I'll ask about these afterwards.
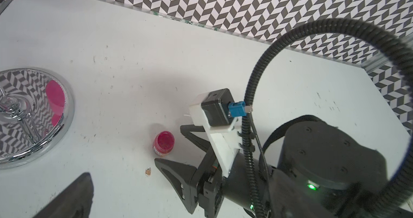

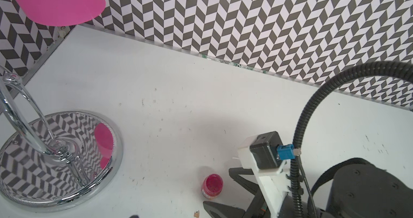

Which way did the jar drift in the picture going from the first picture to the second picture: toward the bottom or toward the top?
toward the bottom
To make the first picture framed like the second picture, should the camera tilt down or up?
up
